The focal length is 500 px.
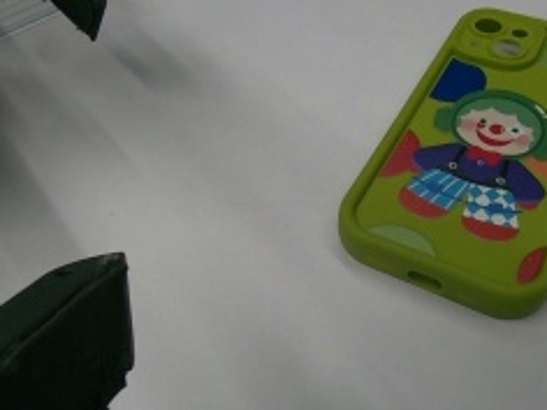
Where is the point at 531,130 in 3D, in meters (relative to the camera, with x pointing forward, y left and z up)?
(0.189, -0.101, 0.029)

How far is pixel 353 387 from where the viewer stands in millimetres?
150

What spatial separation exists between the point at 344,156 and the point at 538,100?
8.3 centimetres

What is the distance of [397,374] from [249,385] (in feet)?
0.152

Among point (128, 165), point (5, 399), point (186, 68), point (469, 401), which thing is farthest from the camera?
point (186, 68)

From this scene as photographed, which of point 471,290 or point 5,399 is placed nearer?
point 5,399

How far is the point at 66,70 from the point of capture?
281 mm

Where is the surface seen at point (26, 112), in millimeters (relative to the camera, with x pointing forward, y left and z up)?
(264, 120, 45)

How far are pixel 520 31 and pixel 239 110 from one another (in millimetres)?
135

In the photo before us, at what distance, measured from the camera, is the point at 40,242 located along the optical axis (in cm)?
20.9

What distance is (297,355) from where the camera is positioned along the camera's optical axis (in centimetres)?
15.9

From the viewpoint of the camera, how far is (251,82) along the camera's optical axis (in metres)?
0.250

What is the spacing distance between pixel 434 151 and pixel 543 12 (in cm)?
12.6

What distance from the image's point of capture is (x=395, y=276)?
169mm

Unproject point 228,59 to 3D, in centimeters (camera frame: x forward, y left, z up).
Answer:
(26.5, 2.2, 7.4)

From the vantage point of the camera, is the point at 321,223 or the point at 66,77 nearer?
the point at 321,223

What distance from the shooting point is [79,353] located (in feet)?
0.244

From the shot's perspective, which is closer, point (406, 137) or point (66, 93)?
point (406, 137)

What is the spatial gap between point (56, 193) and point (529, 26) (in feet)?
0.736

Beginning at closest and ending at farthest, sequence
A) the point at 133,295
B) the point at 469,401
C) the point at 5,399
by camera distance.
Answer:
the point at 5,399 < the point at 469,401 < the point at 133,295

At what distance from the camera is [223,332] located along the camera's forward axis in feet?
0.555

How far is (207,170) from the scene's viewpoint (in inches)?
8.57

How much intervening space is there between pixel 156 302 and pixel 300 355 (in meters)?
0.056
